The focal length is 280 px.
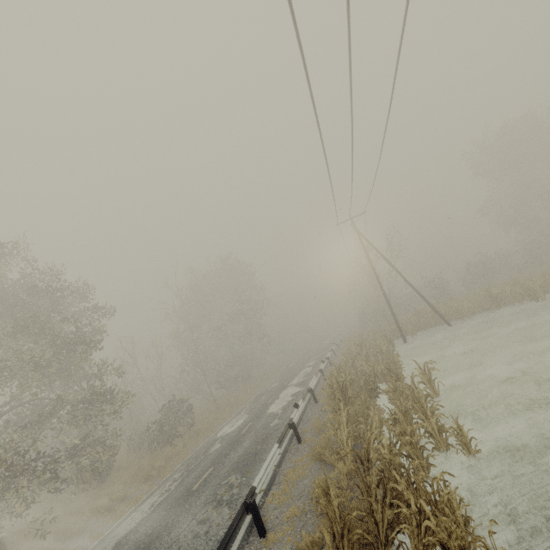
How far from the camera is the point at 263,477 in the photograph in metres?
8.82

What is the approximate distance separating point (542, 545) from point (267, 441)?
10.3 m

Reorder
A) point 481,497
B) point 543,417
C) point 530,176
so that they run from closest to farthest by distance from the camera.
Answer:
point 481,497 < point 543,417 < point 530,176

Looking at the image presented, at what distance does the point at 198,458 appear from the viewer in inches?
595

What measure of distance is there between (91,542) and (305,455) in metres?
9.37

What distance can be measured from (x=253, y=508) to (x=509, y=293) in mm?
23352

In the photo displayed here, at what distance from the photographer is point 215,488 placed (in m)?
10.5

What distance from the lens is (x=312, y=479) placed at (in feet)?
29.0

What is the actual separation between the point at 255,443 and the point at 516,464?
1034cm

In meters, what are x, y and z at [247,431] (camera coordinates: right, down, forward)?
(-1.56, 9.06, 15.89)

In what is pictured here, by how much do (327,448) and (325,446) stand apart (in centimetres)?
126

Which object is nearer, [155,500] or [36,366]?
[155,500]

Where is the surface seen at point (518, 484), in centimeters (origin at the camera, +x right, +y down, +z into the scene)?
(556, 478, 628)

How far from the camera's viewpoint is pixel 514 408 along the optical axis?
912cm

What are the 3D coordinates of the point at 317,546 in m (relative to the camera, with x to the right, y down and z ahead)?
(0.94, 6.03, 6.10)

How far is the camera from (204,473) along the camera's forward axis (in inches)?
490

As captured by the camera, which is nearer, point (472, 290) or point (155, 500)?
point (155, 500)

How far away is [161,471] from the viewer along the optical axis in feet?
53.5

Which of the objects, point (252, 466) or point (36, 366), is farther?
point (36, 366)

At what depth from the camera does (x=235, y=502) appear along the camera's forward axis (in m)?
9.03

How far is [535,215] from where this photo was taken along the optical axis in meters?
30.8

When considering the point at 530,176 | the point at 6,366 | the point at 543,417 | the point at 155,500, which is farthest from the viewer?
the point at 530,176
